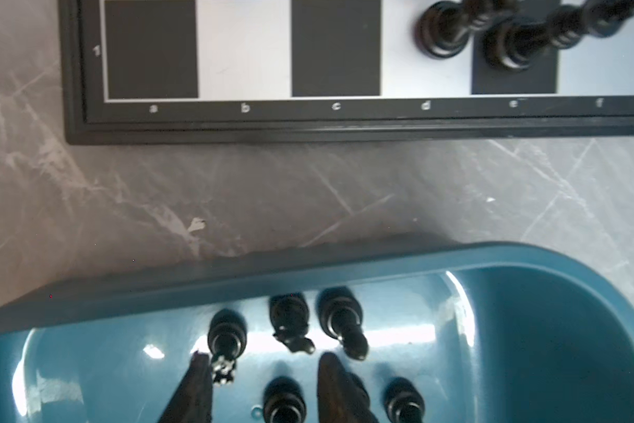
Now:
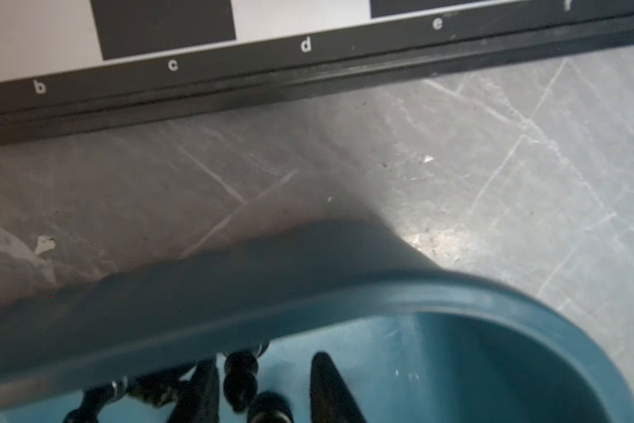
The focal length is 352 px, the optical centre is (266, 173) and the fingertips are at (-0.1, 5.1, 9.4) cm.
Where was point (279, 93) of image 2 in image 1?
[395, 135]
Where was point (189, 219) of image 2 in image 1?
[309, 220]
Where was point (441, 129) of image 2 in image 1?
[501, 178]
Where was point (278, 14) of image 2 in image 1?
[410, 83]
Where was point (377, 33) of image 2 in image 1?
[473, 104]
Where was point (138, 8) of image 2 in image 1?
[321, 67]
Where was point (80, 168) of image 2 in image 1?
[235, 171]
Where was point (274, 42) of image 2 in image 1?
[405, 100]
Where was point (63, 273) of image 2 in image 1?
[205, 250]
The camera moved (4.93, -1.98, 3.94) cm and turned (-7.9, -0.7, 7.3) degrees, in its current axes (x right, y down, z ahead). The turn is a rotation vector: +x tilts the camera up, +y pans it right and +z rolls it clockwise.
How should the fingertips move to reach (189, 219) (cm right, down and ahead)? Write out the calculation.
Match in image 1: (309, 220)
Lens distortion: small
With the camera's turn undone = (309, 220) rotated by (7.9, 0.7, -7.3) degrees = (316, 165)
Parallax in x = 316 − 189 = 127 px
Pixels from centre = 316 − 266 = 50 px
Depth = (focal length × move right − pixels from centre × move ahead) ÷ parallax = (352 × 4.93 − 50 × 3.94) ÷ 127 = (1735.36 − 197) ÷ 127 = 1538.36 ÷ 127 = 12.1 cm
Right of the camera = (x − centre x) × depth ÷ focal length = (189 − 266) × 12.1 ÷ 352 = -2.6 cm
Down from the camera = (y − centre y) × depth ÷ focal length = (219 − 173) × 12.1 ÷ 352 = 1.6 cm
Offset = (right, down, depth) − fingertips = (-2.6, 1.6, 12.1) − (-0.1, 5.1, 9.4) = (-2.5, -3.5, 2.7) cm
Would the fingertips close on that exact spot? no
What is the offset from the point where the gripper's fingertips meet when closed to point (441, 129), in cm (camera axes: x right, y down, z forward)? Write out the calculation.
Match in image 1: (501, 178)
Lens distortion: small
With the camera's turn undone = (501, 178) rotated by (7.9, 0.7, -7.3) degrees = (506, 98)
Parallax in x = 506 − 441 = 65 px
Pixels from centre = 506 − 266 = 240 px
Depth = (focal length × move right − pixels from centre × move ahead) ÷ parallax = (352 × 4.93 − 240 × 3.94) ÷ 65 = (1735.36 − 945.6) ÷ 65 = 789.76 ÷ 65 = 12.2 cm
Right of the camera = (x − centre x) × depth ÷ focal length = (441 − 266) × 12.2 ÷ 352 = 6.1 cm
Down from the camera = (y − centre y) × depth ÷ focal length = (129 − 173) × 12.2 ÷ 352 = -1.5 cm
Offset = (right, down, depth) − fingertips = (6.1, -1.5, 12.2) − (-0.1, 5.1, 9.4) = (6.2, -6.6, 2.8) cm
Would the fingertips close on that exact spot? no
